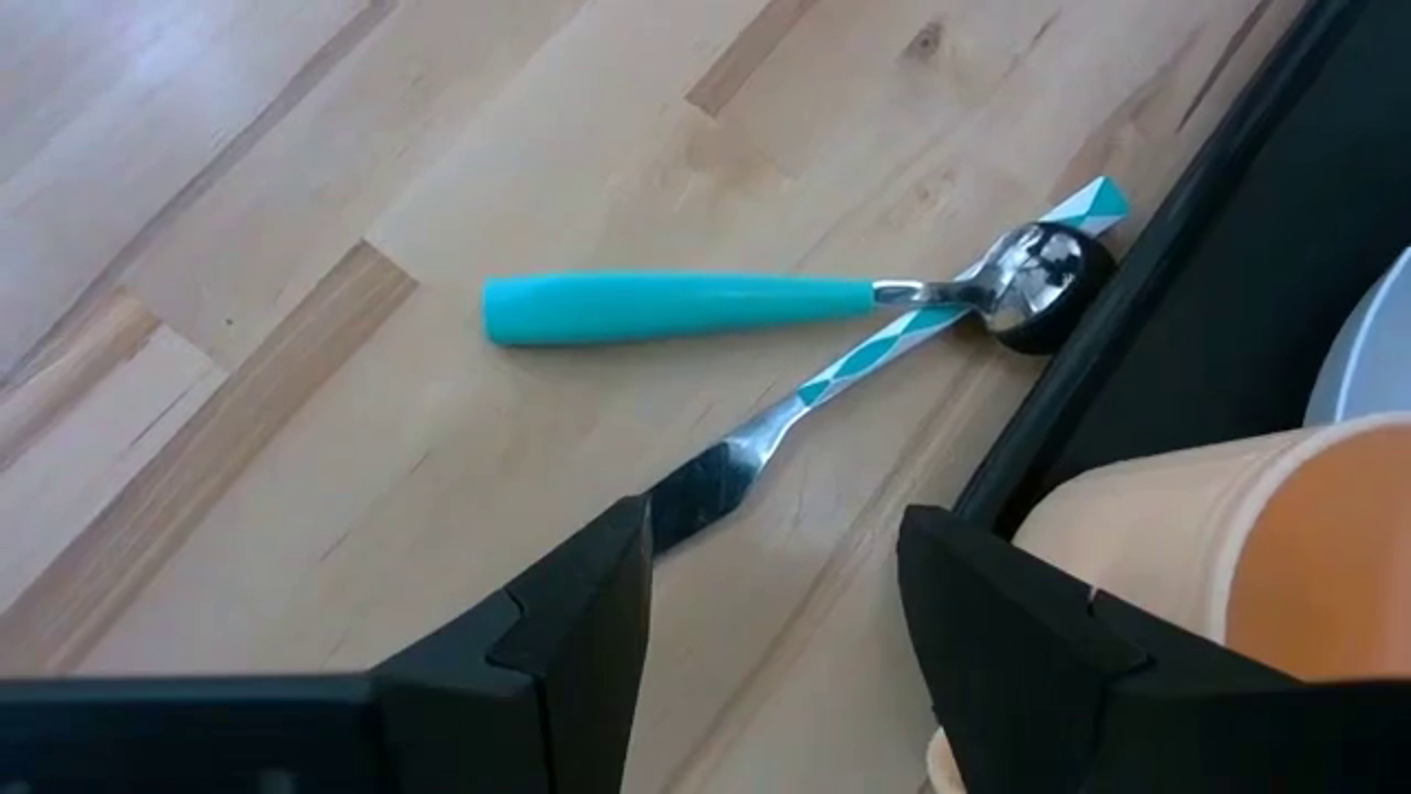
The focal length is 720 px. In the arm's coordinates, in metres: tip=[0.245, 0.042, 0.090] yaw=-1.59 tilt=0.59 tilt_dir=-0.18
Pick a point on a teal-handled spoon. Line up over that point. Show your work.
Teal-handled spoon: pixel (686, 307)
Where the gripper would land: (712, 549)
Offset right in the image ≈ -0.009 m
Offset up in the image ≈ 0.067 m
Image right, in the arm's axes = (cos(yaw), sin(yaw)) = (cos(-1.59), sin(-1.59)) = (-0.019, -1.000)
Image up, in the arm's axes = (-sin(yaw), cos(yaw)) = (1.000, -0.019)
Move = offset right * image right + offset up * image up = -0.009 * (-0.019, -1.000) + 0.067 * (1.000, -0.019) = (0.067, 0.008) m
Goal = tip + move = (0.245, 0.042) + (0.067, 0.008) = (0.312, 0.050) m
Distance to move = sqrt(0.067^2 + 0.008^2) = 0.067 m
Lined up to begin with (within 0.02 m)? 0.067 >= 0.02, so no
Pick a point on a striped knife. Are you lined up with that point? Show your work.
Striped knife: pixel (717, 479)
Where the gripper would land: (712, 549)
Offset right in the image ≈ 0.001 m
Offset up in the image ≈ 0.019 m
Image right, in the arm's axes = (cos(yaw), sin(yaw)) = (cos(-1.59), sin(-1.59)) = (-0.019, -1.000)
Image up, in the arm's axes = (-sin(yaw), cos(yaw)) = (1.000, -0.019)
Move = offset right * image right + offset up * image up = 0.001 * (-0.019, -1.000) + 0.019 * (1.000, -0.019) = (0.019, -0.001) m
Goal = tip + move = (0.245, 0.042) + (0.019, -0.001) = (0.264, 0.041) m
Distance to move = sqrt(0.019^2 + (-0.001)^2) = 0.019 m
Lined up (within 0.02 m)? 0.019 < 0.02, so yes
